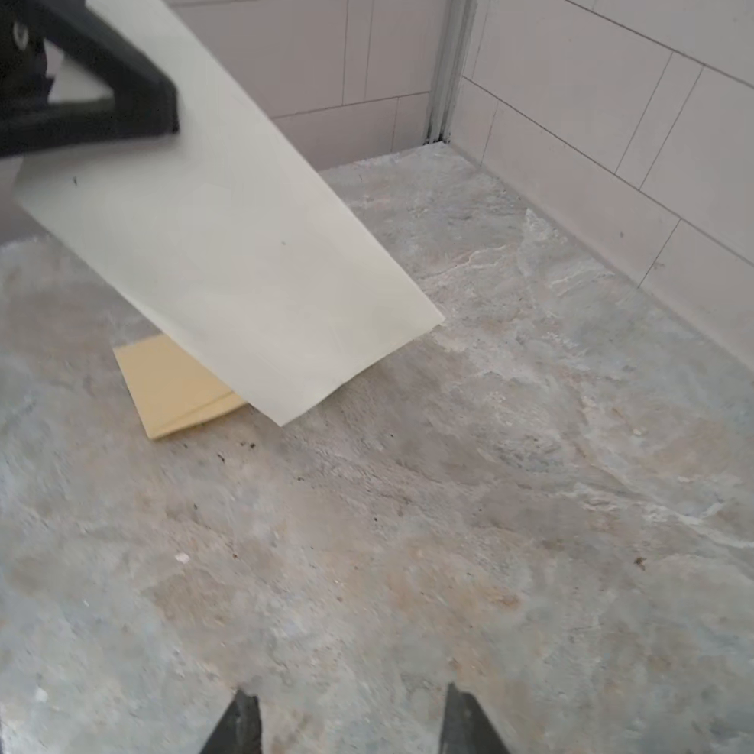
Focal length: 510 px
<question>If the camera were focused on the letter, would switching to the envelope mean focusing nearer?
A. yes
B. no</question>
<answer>B</answer>
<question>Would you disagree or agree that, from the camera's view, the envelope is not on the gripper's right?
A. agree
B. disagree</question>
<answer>A</answer>
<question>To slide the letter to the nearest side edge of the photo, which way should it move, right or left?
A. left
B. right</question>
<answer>A</answer>
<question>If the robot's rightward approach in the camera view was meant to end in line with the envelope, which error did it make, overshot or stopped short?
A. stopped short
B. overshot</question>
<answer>B</answer>
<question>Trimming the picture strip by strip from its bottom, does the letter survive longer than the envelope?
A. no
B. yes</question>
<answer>B</answer>
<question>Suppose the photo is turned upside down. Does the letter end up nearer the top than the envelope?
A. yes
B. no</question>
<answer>B</answer>
